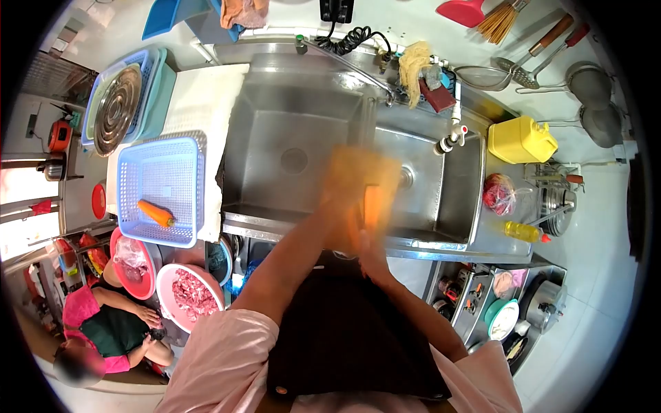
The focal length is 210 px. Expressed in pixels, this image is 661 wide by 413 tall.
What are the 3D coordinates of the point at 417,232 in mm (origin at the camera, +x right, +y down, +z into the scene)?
(459, 114, 942)

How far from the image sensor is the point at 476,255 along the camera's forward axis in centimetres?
67.3

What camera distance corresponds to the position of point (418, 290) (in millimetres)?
1525

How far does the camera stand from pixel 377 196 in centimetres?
62.0

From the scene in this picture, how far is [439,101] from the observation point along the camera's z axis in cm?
44.4

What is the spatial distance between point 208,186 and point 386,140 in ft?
2.554

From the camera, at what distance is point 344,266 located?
545 mm

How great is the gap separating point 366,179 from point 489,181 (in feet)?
1.655

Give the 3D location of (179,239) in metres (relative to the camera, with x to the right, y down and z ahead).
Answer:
(-0.455, 0.099, 0.559)

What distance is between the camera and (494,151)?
593mm

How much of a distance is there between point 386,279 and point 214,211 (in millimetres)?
546

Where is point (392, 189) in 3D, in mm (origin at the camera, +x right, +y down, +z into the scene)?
(219, -59, 632)

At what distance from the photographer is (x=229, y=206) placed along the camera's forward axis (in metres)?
0.873

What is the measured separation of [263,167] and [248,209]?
194mm

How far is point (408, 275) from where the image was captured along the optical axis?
1441 millimetres

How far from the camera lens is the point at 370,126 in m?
0.639

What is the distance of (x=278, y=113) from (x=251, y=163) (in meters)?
0.255
